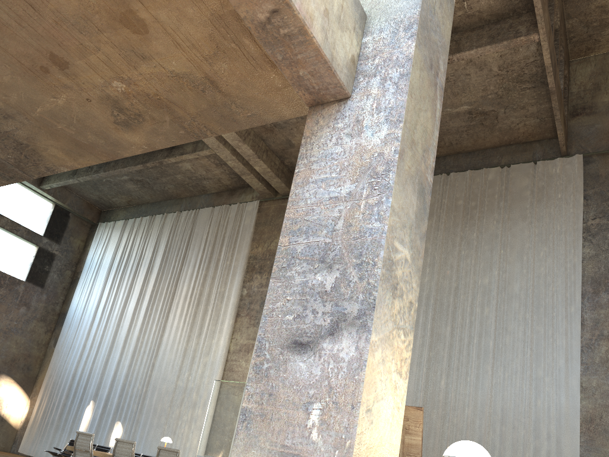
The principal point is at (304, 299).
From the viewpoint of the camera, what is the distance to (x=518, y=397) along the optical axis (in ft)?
33.3

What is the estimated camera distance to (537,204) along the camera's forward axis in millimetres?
11518

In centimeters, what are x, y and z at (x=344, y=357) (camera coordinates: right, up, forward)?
(21, -30, 271)

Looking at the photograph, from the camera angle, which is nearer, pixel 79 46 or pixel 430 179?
pixel 430 179

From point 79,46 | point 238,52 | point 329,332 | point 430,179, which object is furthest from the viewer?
point 79,46

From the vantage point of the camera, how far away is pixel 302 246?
3.14 meters

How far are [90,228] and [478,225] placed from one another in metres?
15.1

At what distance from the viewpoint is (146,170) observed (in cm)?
1697

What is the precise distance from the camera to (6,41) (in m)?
4.33

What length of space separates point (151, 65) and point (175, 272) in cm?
1278

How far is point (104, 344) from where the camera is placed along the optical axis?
1714 cm

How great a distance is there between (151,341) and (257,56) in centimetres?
1319

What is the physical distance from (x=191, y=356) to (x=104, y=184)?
7707 mm

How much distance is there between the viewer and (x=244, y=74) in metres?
4.17

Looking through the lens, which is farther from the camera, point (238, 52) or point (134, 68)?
point (134, 68)

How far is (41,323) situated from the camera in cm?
1876

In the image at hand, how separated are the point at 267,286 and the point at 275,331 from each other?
1178 cm

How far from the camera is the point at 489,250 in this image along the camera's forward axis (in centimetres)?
1164

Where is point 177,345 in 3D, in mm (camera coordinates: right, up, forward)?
(-3741, -1361, 15400)

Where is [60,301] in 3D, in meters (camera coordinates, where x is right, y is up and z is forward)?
(-9.04, -0.10, 19.40)

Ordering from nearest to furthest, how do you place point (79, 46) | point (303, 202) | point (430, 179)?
point (303, 202) < point (430, 179) < point (79, 46)

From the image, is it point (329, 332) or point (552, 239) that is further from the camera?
point (552, 239)

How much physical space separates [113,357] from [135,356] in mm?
915
